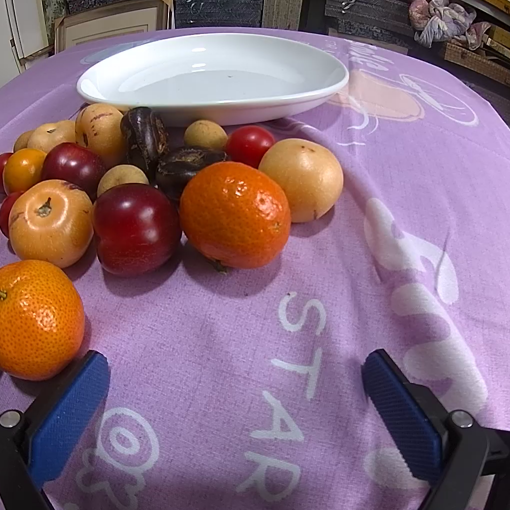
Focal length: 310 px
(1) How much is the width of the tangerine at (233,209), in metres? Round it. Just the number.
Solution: 0.05
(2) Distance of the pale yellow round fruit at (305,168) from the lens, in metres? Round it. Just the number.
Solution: 0.14
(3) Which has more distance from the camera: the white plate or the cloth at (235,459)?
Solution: white plate
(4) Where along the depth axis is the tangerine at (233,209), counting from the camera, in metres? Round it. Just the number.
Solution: 0.11
